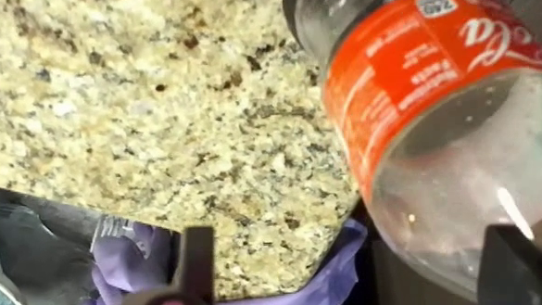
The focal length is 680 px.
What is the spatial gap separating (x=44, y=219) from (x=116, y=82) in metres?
0.335

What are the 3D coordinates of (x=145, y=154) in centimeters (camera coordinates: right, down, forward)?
(-7.5, 0.1, 40.5)

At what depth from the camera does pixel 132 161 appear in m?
0.409

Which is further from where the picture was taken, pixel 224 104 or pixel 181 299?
pixel 224 104

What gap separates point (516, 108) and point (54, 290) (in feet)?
2.068

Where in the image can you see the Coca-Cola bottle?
[451, 86]

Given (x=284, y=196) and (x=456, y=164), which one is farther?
(x=284, y=196)

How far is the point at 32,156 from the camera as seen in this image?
1.337 feet

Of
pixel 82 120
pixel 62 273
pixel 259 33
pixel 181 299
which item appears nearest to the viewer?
pixel 181 299

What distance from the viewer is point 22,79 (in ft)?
1.224

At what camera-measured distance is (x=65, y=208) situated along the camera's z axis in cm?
66.5

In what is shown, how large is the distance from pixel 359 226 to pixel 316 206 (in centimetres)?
12.2

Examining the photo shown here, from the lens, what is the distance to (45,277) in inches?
27.86

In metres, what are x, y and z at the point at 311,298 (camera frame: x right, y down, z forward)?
(0.031, 0.112, 0.514)

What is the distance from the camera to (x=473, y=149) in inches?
7.44

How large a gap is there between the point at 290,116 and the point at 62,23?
13.2 centimetres

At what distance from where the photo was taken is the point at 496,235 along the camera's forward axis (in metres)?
0.162

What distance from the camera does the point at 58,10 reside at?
0.347m
